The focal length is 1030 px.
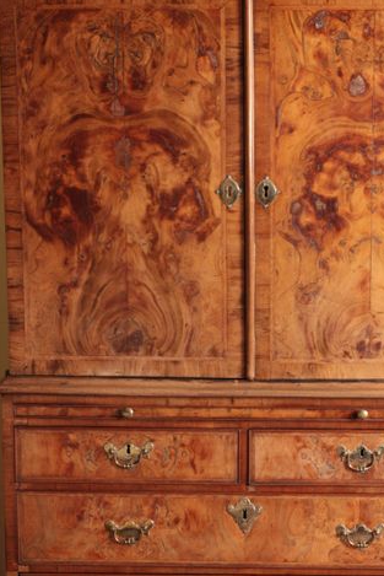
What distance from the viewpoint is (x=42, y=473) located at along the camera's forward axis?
89.0 inches

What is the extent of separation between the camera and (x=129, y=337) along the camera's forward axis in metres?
2.27

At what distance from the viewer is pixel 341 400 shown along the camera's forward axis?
7.17 ft

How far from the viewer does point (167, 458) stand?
224cm

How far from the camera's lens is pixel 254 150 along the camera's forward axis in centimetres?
220

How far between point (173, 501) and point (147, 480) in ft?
0.24

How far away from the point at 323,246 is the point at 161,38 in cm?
55

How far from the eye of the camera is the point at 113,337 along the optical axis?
2.27m

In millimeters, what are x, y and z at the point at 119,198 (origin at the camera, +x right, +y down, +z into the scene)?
(-155, -191, 2241)

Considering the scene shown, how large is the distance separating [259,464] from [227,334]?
290 mm

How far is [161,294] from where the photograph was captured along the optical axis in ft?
7.40

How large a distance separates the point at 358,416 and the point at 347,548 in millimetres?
294

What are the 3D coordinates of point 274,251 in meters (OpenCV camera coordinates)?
(0.18, -0.08, 2.22)

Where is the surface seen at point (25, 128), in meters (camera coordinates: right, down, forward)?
(-0.35, -0.34, 2.24)

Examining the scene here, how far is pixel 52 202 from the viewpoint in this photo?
2253mm

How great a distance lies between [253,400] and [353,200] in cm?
48

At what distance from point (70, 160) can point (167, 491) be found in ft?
2.44

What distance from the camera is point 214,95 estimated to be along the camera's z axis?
221cm
